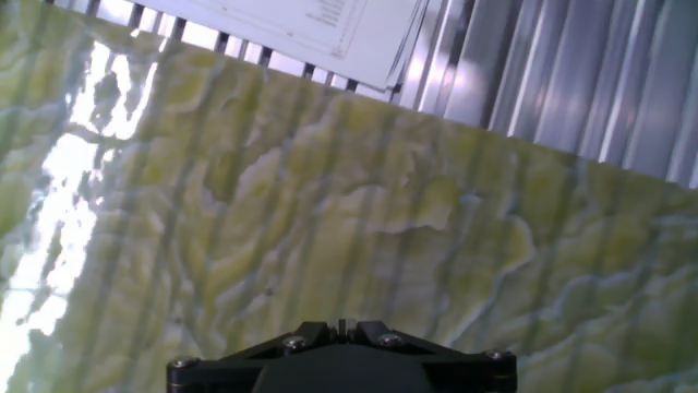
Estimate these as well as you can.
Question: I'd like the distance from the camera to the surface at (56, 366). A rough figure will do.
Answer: 0.43 m.

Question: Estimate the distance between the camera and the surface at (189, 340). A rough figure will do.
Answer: 0.42 m.

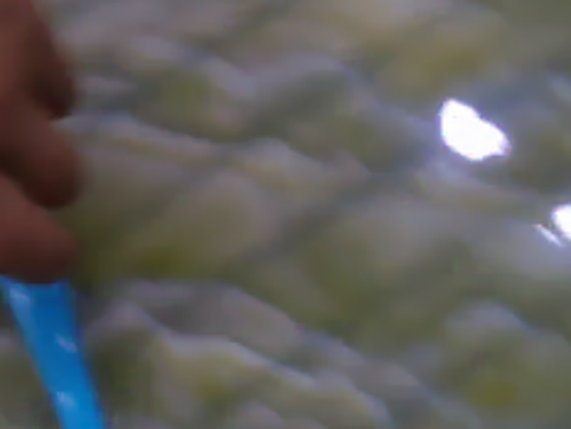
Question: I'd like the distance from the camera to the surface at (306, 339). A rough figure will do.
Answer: 0.42 m.

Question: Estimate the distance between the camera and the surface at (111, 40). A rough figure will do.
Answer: 0.42 m.

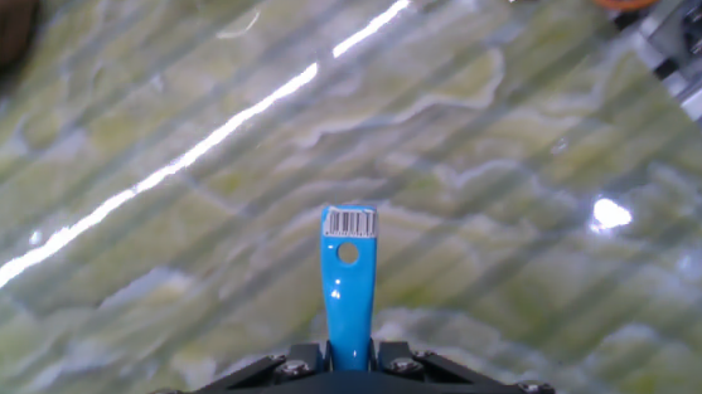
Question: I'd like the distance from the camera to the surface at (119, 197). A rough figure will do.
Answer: 0.37 m.

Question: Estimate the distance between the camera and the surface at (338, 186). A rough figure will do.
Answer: 0.36 m.

